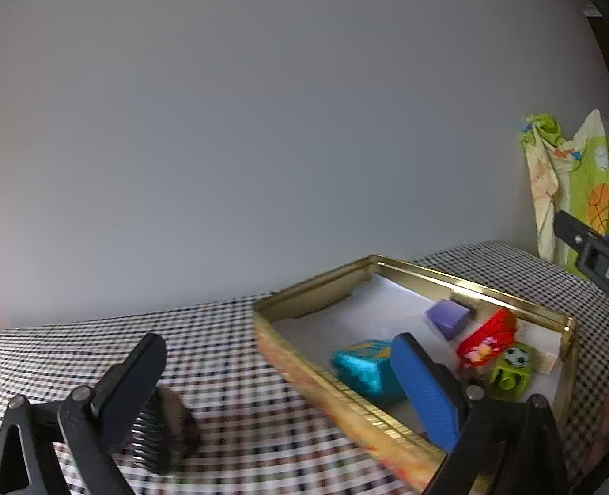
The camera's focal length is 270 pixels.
Operator: Quick one: depth of the gold tin at (475,287)? Measure in millimetres.
Robot: 245 mm
Operator: Compute the depth of the red block at (488,339) in camera coordinates. Measure in millimetres.
Robot: 168 mm
Operator: Is the purple block at (448,316) less than 100 mm from the camera? Return a boolean.
Robot: False
Operator: Compute the depth of the turquoise block at (362,366) in camera coordinates. Measure in millimetres.
Robot: 160 mm
Operator: Next: the checked tablecloth at (219,346) or the spot at pixel (217,486), which is closer to the camera?
Robot: The spot at pixel (217,486)
Operator: how far away is the spot at pixel (464,88) from the camera in this shot
Measure in millimetres.
Robot: 397 mm
